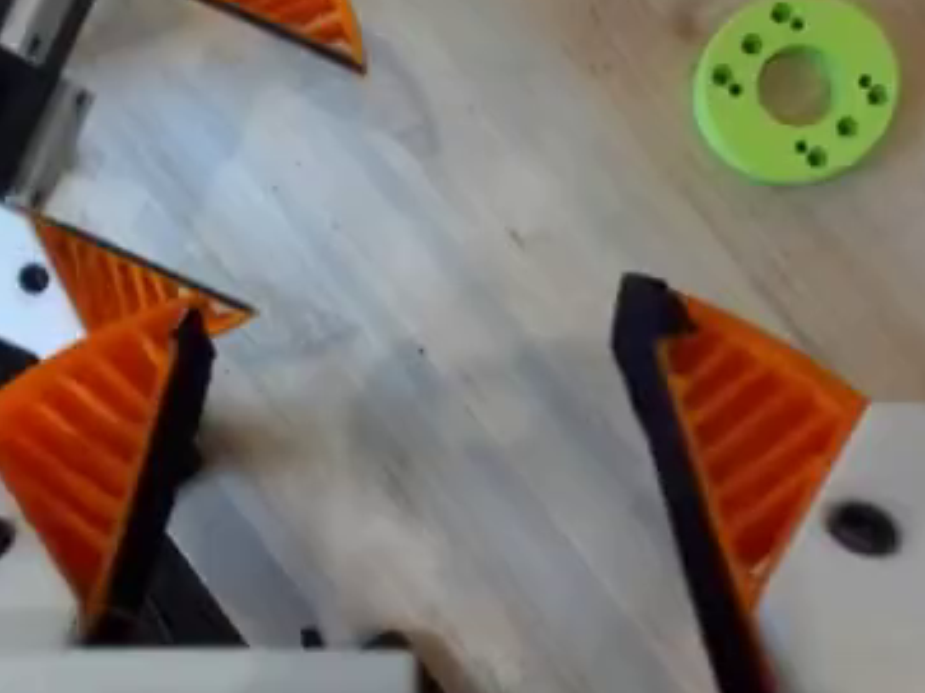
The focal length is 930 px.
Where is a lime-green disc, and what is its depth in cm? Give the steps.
Position in the image: (786, 154)
Endpoints: (694, 87), (898, 87)
Span in pixels = 898 - 694 = 204 px
Real span ~ 9.3 cm
Depth = focal length * real span / span in pixels = 930 * 9.3 / 204 = 42.4 cm
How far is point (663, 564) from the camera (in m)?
0.456
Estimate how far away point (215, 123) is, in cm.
48.9
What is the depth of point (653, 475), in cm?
45.8
